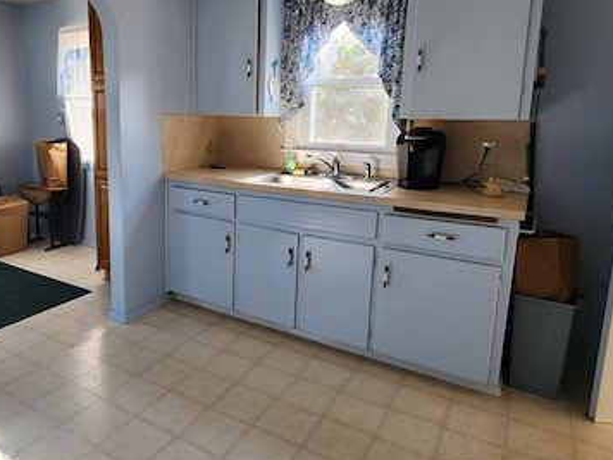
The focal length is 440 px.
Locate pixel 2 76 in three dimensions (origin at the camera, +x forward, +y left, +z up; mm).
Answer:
(3801, 3095, 1554)

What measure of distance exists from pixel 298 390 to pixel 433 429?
0.59 meters

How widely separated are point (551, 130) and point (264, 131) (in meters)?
1.66

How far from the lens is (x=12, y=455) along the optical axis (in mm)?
1656

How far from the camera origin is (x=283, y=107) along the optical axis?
9.25 feet

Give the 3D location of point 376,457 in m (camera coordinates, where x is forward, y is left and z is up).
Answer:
(1.93, -0.24, -0.87)

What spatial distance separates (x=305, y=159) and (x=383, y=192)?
79 cm

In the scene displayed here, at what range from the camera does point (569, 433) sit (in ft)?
7.26

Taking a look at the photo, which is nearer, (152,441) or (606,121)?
(152,441)

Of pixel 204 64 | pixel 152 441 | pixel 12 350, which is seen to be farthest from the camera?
pixel 204 64

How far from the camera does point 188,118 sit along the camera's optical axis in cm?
290

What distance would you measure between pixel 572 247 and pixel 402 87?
1.06m

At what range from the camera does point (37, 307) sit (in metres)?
2.79

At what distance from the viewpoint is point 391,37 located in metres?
2.45

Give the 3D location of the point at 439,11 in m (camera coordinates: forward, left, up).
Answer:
(2.17, -0.62, 1.08)

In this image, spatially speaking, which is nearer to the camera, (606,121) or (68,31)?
(606,121)

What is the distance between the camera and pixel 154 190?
2.73 metres

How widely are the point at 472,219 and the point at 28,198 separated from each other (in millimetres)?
3776

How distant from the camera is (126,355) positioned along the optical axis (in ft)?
7.78

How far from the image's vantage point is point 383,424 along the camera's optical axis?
2117 mm

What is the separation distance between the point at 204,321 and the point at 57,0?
132 inches

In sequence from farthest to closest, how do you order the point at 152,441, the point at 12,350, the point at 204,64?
the point at 204,64, the point at 12,350, the point at 152,441
